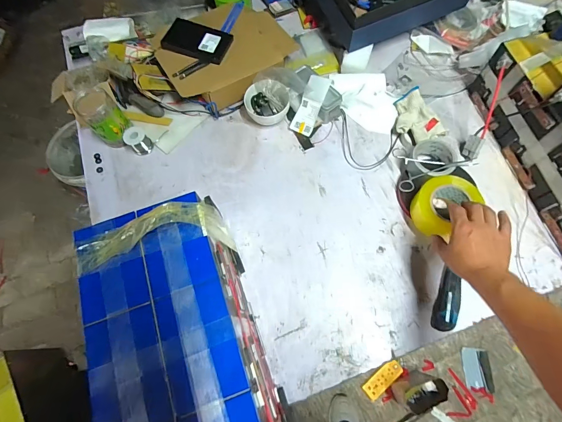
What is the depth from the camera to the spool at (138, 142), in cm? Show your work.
Edge pixels: (126, 129), (150, 153)
Physical span across the view ≈ 8.6 cm
Span in the image = √((150 − 126)² + (153 − 129)²) = 34 px
Focal length ≈ 310 px
Distance from the camera = focal length × physical span ÷ span in the image = 310 × 8.6 ÷ 34 = 78.4 cm
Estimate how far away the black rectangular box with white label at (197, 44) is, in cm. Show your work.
Edge pixels: (167, 31), (227, 51)
Physical span across the view ≈ 16.7 cm
Span in the image = √((227 − 167)² + (51 − 31)²) = 63 px
Distance from the camera = focal length × physical span ÷ span in the image = 310 × 16.7 ÷ 63 = 82.2 cm
